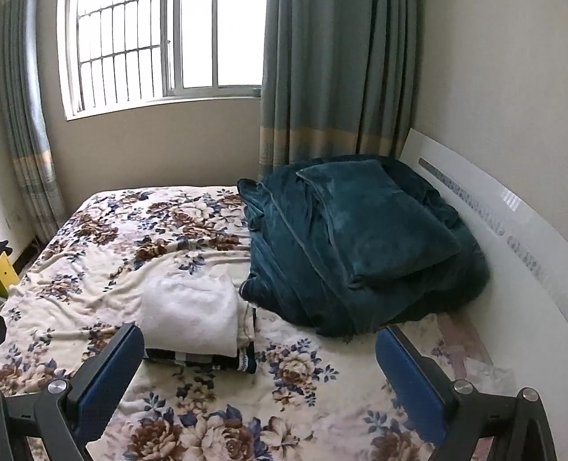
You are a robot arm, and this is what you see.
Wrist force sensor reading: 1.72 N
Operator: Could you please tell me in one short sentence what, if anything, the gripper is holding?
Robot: The gripper isn't holding anything; its jaws are open and empty.
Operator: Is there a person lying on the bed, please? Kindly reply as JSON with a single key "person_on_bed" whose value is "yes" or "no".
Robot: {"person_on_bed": "no"}
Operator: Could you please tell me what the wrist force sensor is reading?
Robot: It reads 1.72 N.
Operator: What's the camera depth reading for the heaped teal blanket at [351, 247]?
Robot: 3 feet.
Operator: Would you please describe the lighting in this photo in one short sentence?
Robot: Bright daylight comes through the window, which looks washed out, while the rest of the room is more softly lit.
